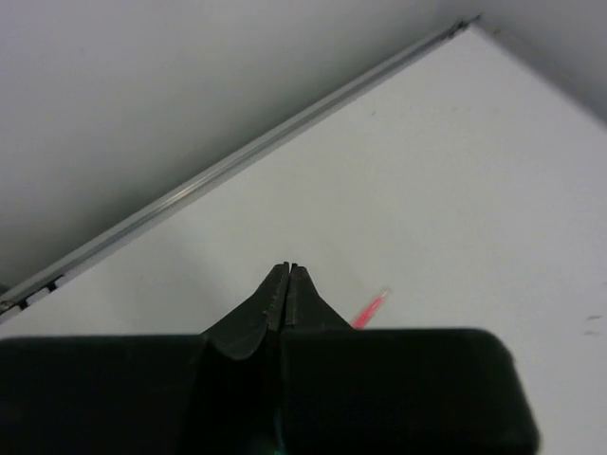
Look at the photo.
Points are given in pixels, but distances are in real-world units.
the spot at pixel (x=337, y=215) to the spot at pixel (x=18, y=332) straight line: 0.330 meters
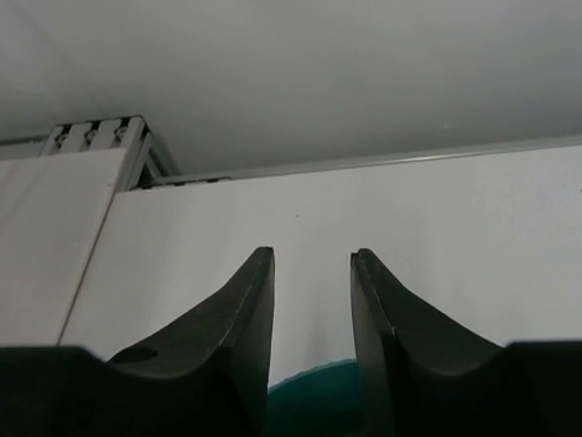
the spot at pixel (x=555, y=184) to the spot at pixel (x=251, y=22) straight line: 0.263 meters
